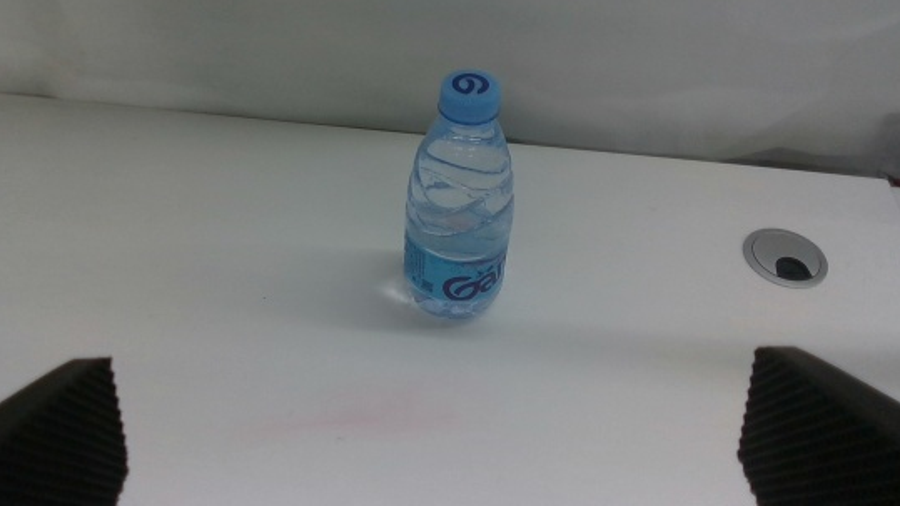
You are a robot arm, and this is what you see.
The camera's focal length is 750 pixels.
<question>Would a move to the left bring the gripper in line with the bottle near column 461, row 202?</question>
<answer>nope</answer>
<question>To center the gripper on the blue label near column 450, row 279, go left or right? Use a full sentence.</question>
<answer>To reach the blue label near column 450, row 279, the hand has to go right.</answer>
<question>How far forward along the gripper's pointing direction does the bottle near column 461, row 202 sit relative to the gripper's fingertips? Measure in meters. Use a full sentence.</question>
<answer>Projected onto the approach axis, the distance from the fingertips to the bottle near column 461, row 202 comes to 0.302 meters.</answer>
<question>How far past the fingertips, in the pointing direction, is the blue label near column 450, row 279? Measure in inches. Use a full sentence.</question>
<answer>The approach-axis offset between the TCP and the blue label near column 450, row 279 is 12.4 inches.</answer>
